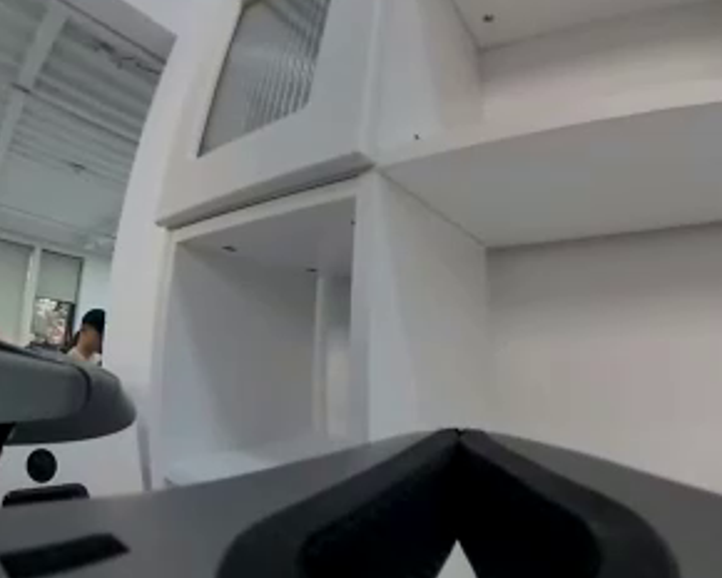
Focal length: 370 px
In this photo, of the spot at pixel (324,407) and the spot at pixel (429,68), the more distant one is the spot at pixel (324,407).
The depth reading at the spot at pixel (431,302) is 30.4 centimetres.
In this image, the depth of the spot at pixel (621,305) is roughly 34.3 centimetres.
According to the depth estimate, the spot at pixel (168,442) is 38.7 centimetres from the camera.
